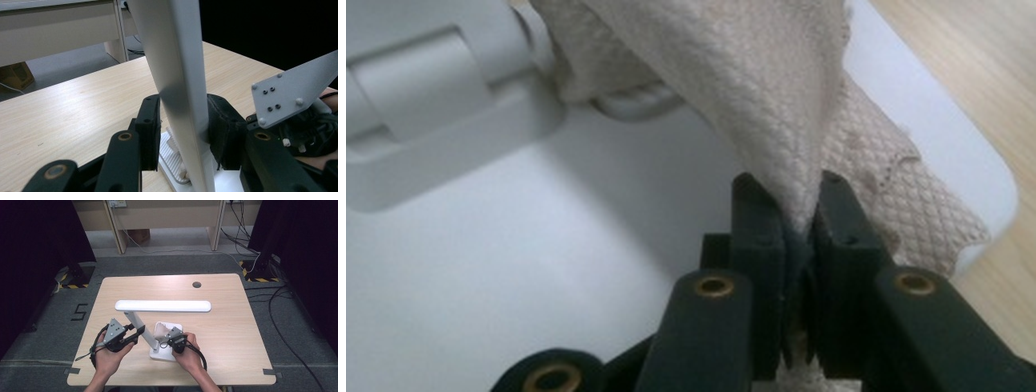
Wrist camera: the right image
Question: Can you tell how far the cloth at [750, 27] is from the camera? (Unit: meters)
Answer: 0.079 m

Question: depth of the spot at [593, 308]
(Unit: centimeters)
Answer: 10.5 cm

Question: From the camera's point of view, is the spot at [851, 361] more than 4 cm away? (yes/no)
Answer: Yes

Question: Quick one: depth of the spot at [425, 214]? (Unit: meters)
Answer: 0.106 m

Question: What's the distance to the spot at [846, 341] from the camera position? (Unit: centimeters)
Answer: 7.4 cm

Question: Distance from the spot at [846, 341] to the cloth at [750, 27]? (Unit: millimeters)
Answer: 52 mm

